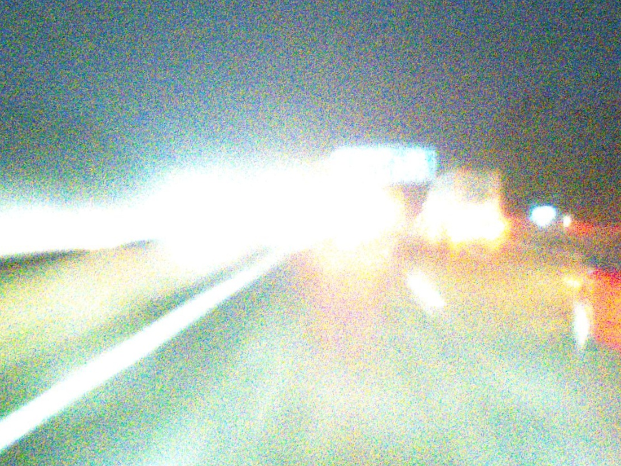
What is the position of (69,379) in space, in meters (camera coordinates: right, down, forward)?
(-2.08, 1.21, 8.06)

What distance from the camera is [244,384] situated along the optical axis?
26.8ft

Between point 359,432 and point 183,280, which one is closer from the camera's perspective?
point 359,432

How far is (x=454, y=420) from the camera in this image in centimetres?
676

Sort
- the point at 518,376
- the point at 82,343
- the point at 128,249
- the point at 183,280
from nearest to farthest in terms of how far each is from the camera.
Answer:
the point at 518,376, the point at 82,343, the point at 128,249, the point at 183,280

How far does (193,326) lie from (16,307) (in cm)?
306

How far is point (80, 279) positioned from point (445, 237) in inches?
1599

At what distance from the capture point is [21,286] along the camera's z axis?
9.95 meters

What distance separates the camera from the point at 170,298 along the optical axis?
15620 millimetres

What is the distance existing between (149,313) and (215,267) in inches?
331

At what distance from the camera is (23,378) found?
854 cm

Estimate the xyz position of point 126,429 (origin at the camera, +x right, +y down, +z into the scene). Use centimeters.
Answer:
(-130, 132, 657)

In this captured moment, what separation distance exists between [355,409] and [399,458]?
1422mm

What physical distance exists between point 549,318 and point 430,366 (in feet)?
15.6

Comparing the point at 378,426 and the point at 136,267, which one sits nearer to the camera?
the point at 378,426

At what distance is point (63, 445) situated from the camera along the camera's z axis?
6.17 m

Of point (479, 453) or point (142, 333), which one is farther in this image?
point (142, 333)

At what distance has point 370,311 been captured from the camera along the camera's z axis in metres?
14.3

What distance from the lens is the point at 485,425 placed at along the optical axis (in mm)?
6532

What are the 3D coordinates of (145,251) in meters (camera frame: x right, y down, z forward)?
(-2.83, 0.31, 15.92)

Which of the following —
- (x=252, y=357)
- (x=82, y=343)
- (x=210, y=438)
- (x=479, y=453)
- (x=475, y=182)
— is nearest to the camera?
(x=479, y=453)

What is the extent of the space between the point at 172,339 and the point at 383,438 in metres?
5.38

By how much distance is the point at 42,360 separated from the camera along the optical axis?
962 centimetres
